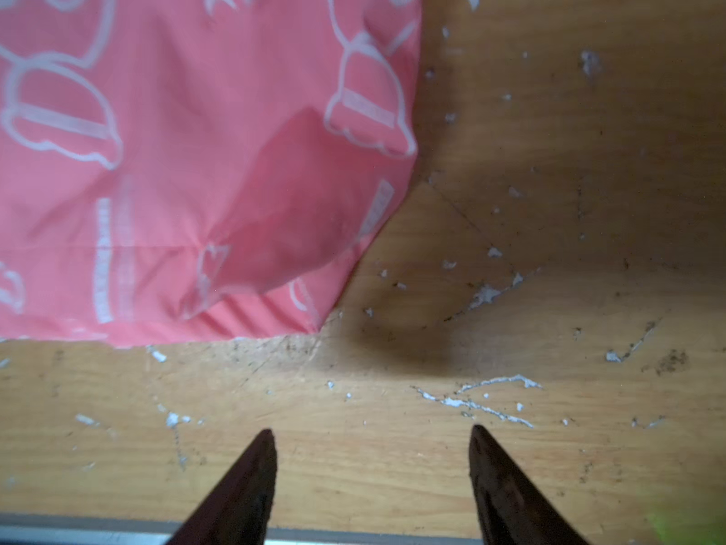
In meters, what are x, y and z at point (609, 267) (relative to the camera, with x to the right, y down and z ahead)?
(0.100, -0.002, 0.125)

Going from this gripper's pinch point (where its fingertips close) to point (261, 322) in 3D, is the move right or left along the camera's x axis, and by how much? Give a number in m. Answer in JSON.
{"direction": "left", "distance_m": 0.041}

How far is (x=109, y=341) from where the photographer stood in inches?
5.22

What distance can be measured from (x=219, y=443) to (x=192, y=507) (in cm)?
4.1

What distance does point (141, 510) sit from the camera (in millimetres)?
157

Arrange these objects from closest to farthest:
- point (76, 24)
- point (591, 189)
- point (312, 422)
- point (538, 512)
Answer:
point (538, 512), point (76, 24), point (591, 189), point (312, 422)

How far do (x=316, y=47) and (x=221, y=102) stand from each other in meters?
0.036

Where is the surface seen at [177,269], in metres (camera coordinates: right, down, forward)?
(-0.071, -0.001, 0.116)

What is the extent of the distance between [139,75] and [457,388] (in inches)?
6.41

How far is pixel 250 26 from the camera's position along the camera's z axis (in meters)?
0.097

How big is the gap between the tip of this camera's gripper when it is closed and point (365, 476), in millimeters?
66

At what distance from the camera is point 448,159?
4.69 inches

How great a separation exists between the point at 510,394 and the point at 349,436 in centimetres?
7.5

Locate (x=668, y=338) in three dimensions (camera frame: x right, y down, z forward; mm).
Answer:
(128, 26, 130)

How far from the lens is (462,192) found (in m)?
0.121

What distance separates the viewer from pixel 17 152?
10.1 cm

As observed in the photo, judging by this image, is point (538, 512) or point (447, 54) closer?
point (538, 512)

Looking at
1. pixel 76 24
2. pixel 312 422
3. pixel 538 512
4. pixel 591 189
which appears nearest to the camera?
pixel 538 512

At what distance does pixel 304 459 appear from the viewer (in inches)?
5.77

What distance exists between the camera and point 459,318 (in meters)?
0.131

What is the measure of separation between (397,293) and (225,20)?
0.107m

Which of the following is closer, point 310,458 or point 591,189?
point 591,189

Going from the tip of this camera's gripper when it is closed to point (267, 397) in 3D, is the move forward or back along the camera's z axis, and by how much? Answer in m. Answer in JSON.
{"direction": "forward", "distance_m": 0.046}

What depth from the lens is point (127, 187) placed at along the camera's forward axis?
4.11 inches

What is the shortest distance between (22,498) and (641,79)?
0.335m

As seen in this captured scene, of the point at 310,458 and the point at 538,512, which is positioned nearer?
the point at 538,512

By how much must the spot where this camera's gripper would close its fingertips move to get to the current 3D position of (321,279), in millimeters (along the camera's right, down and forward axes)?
(-16, -48, 26)
